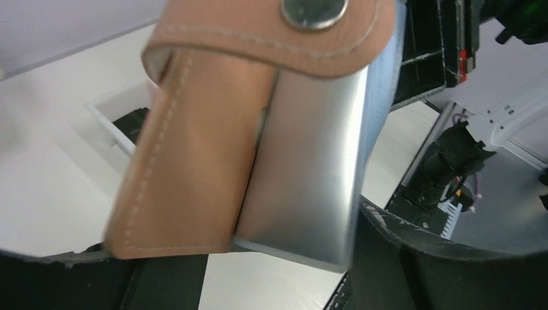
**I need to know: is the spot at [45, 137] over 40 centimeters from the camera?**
yes

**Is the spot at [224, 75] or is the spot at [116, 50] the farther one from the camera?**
the spot at [116, 50]

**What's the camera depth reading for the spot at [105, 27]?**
65.8 centimeters

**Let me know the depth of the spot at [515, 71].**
66.5 centimeters

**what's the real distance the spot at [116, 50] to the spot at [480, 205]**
87.6 centimeters

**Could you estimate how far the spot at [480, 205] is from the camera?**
60.1 centimeters

